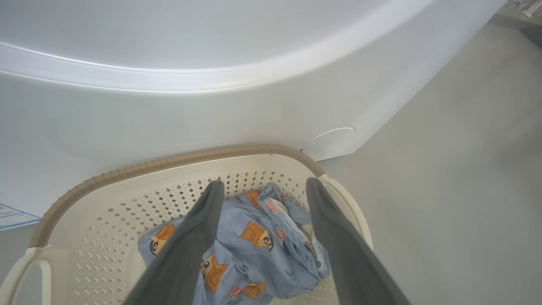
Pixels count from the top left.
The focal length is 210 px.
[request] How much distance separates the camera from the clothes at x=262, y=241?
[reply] approx. 26.9 cm
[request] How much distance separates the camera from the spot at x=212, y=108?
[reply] approx. 19.0 cm
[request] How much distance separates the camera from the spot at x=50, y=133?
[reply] approx. 15.0 cm
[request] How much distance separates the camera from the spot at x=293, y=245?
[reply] approx. 27.5 cm
